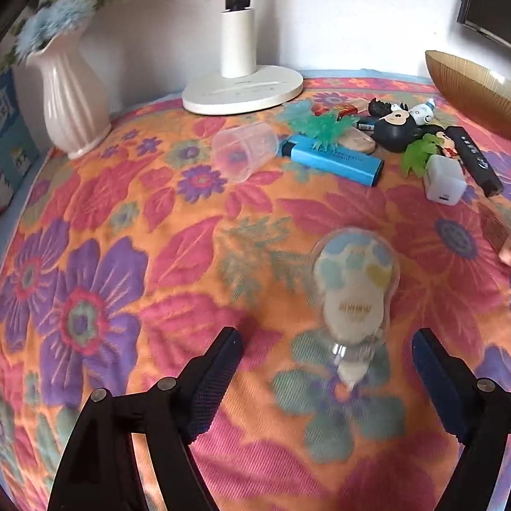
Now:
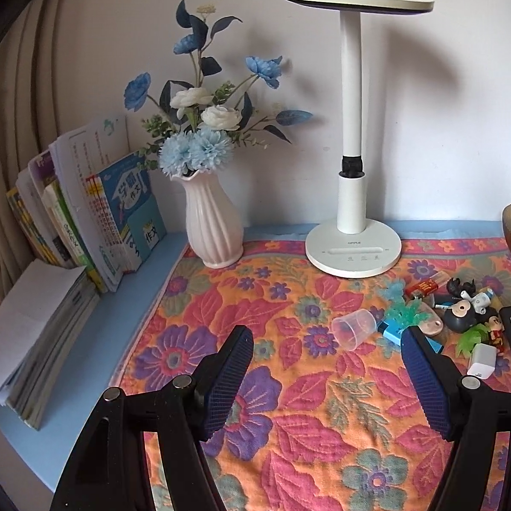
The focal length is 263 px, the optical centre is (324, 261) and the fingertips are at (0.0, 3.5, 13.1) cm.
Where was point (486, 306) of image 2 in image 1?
[429, 118]
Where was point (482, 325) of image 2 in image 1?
[431, 136]
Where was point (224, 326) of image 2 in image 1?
[80, 206]
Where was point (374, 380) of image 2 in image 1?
[289, 214]
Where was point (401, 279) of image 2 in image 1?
[307, 100]
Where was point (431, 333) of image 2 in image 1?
[362, 149]
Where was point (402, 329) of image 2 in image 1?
[317, 145]
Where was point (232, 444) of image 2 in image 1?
[94, 377]
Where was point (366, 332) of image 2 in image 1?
[265, 154]
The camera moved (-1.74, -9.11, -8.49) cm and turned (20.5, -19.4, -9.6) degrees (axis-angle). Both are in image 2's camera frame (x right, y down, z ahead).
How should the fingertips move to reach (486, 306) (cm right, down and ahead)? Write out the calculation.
Match in image 1: (429, 118)
Lens distortion: too large to triangulate
Depth ≈ 27.2 cm
Right of the camera ≈ 19.7 cm
Down from the camera ≈ 5.5 cm
Offset = (right, down, depth) − fingertips = (19.7, 5.5, 27.2) − (0.0, 3.5, 13.1) = (19.7, 2.0, 14.1) cm
Between the fingers? no
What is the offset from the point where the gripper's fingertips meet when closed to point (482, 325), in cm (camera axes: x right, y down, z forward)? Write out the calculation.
Match in image 1: (431, 136)
Lens distortion: too large to triangulate
Depth ≈ 25.2 cm
Right of the camera ≈ 17.9 cm
Down from the camera ≈ 7.3 cm
Offset = (right, down, depth) − fingertips = (17.9, 7.3, 25.2) − (0.0, 3.5, 13.1) = (17.9, 3.8, 12.1) cm
Between the fingers? no
